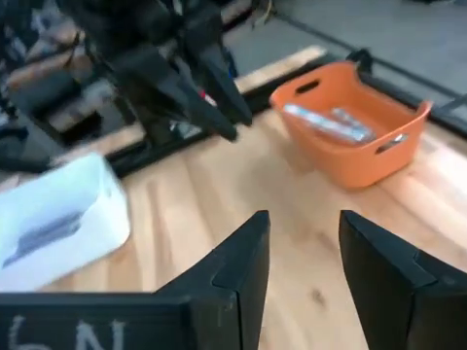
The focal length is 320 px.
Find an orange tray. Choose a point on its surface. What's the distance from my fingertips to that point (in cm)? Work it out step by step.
Where the fingertips would meet: at (311, 226), depth: about 10.9 cm
Orange tray: at (399, 131), depth: about 35.0 cm
Forward = object depth - fingertip depth = 35.0 - 10.9 = 24.1 cm
Right of the fingertips: about 12.1 cm
Down from the fingertips: about -6.3 cm
Straight-line distance = sqrt(forward^2 + right^2 + down^2) = sqrt(24.1^2 + 12.1^2 + (-6.3)^2) = 27.7 cm
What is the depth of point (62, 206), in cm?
48.7
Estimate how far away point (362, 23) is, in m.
3.049
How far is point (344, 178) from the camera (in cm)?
38.8
